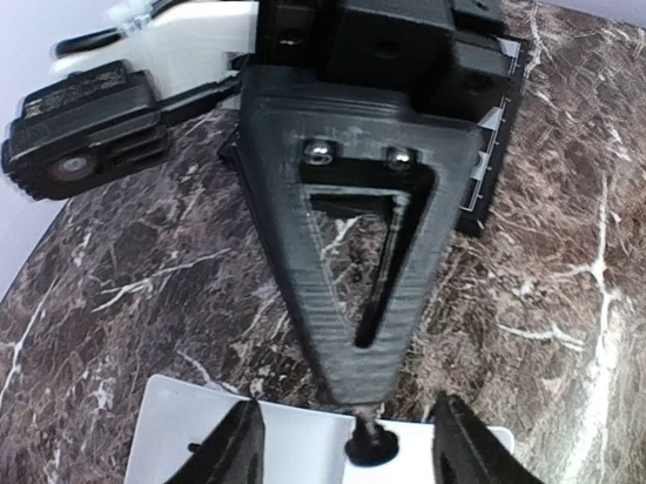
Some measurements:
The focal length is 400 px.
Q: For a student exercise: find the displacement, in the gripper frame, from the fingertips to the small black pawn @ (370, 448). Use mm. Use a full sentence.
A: In the end effector's own frame, reaching the small black pawn @ (370, 448) takes a move of 6 mm to the right, 11 mm down and 3 mm back.
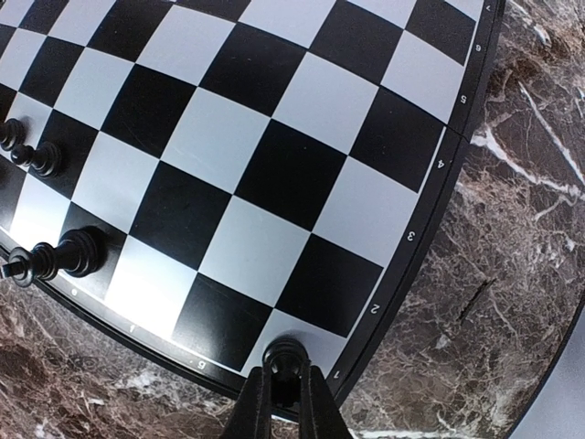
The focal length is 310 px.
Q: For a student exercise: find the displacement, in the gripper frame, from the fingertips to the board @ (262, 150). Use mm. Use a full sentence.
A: In the end effector's own frame, reaching the board takes a move of 8 mm to the left, 62 mm up and 50 mm forward.
